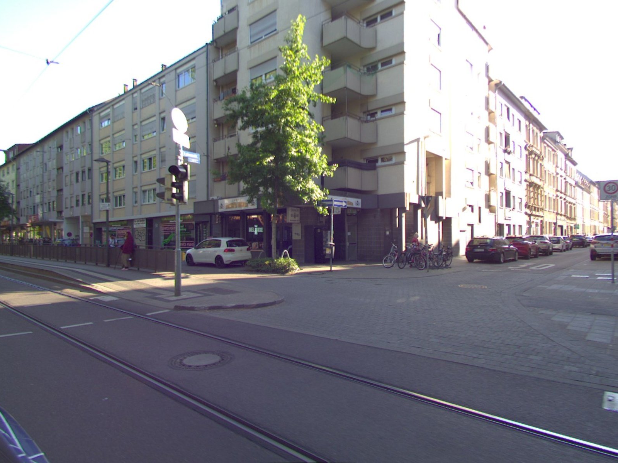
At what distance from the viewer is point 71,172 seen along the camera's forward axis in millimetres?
47062

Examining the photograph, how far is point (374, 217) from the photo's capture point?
22109 millimetres

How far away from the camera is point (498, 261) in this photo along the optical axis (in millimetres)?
20758

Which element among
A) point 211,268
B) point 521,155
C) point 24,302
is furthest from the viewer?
point 521,155

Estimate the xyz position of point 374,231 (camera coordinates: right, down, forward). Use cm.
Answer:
(378, -2, 2212)

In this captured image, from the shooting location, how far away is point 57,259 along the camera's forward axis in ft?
70.2

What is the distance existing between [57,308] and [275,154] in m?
11.2

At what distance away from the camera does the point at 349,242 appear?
23327mm

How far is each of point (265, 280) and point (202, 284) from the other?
2.22m

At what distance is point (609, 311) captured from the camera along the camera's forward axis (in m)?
7.35

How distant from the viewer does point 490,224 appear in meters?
32.8

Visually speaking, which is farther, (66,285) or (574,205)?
(574,205)

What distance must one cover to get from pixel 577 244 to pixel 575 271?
128 feet

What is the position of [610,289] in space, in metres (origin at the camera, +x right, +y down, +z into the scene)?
(8.04, 1.52, 10.23)

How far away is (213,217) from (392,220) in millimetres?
12576

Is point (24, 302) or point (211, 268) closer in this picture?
point (24, 302)

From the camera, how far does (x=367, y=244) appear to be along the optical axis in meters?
22.4

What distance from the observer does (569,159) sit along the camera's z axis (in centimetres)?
6513

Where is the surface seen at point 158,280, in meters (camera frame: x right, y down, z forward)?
(-4.71, 1.50, 12.08)

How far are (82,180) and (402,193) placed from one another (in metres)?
39.7

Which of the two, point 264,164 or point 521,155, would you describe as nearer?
point 264,164

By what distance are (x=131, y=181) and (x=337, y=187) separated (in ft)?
76.0

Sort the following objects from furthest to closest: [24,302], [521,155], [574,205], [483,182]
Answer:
[574,205] > [521,155] > [483,182] > [24,302]
